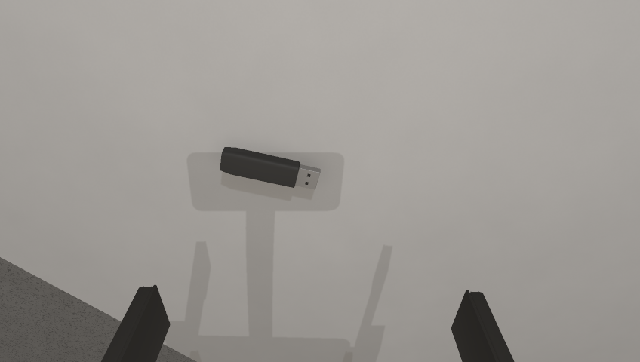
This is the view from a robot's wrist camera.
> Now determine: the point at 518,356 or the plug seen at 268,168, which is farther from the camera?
The point at 518,356
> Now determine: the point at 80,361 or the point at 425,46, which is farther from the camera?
The point at 80,361
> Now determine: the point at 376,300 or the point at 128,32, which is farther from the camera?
The point at 376,300
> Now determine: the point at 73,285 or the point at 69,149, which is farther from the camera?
The point at 73,285
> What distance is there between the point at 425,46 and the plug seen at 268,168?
10 cm
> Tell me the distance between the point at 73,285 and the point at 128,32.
20 cm
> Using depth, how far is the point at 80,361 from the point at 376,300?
239 cm
